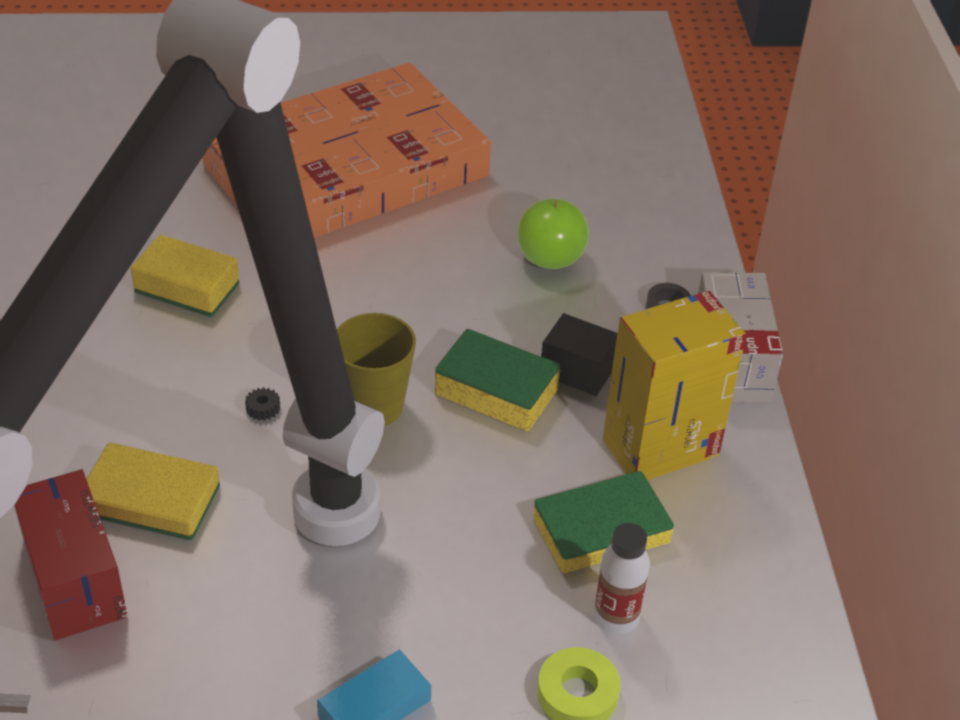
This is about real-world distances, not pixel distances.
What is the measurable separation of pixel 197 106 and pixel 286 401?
63.7 centimetres

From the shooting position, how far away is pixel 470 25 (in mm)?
2090

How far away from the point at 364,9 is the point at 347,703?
7.842 ft

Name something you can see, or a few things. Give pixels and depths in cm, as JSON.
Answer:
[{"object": "sponge", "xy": [595, 516], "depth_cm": 144.4}]

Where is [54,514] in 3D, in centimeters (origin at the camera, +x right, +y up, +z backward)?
(-37.8, -13.7, -136.0)

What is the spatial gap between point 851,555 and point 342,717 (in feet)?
3.194

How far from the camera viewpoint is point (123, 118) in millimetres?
1907

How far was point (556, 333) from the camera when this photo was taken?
5.211ft

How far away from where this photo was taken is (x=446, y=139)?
181.4 cm

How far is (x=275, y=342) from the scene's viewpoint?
163.3 cm

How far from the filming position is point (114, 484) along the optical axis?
56.99 inches

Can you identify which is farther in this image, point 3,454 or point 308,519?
point 308,519

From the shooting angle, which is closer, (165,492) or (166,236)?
(165,492)

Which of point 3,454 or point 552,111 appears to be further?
point 552,111

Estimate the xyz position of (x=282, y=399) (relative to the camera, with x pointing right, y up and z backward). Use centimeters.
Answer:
(-20.3, -4.1, -157.3)

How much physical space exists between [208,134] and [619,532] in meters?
0.537

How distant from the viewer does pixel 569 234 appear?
1686 mm

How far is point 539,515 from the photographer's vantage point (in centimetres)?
145.1
